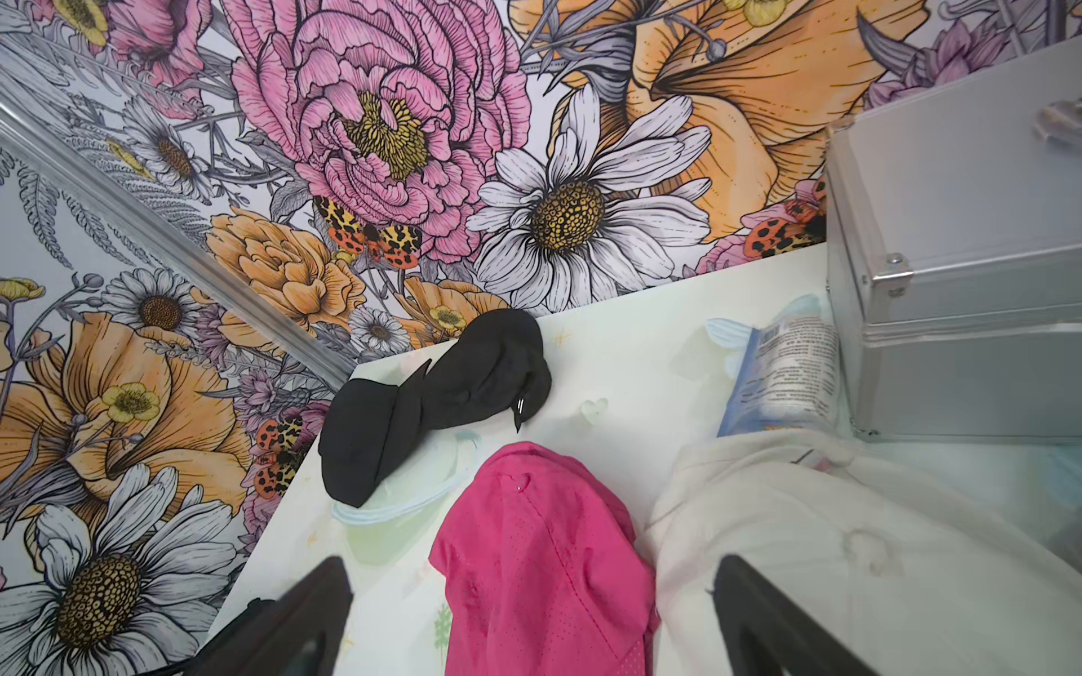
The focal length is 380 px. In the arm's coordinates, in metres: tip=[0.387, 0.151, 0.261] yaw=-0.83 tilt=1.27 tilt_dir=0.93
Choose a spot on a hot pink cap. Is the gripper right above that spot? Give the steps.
Hot pink cap: at (550, 581)
Going straight down, the gripper lands at: (677, 651)
Error right in the image ~ -0.093 m
Error up in the image ~ 0.050 m
Image right, in the arm's axes = (cos(yaw), sin(yaw)) = (cos(-0.83), sin(-0.83)) = (0.675, -0.738)
Image up, in the arm's axes = (-sin(yaw), cos(yaw)) = (0.738, 0.675)
Move = error right * image right + error up * image up = -0.093 * (0.675, -0.738) + 0.050 * (0.738, 0.675) = (-0.026, 0.102) m
Goal = tip + move = (0.387, 0.151) + (-0.026, 0.102) = (0.361, 0.253) m
Distance to move = sqrt((-0.026)**2 + 0.102**2) = 0.105 m
Lined up (within 0.02 m)? 0.105 >= 0.02, so no
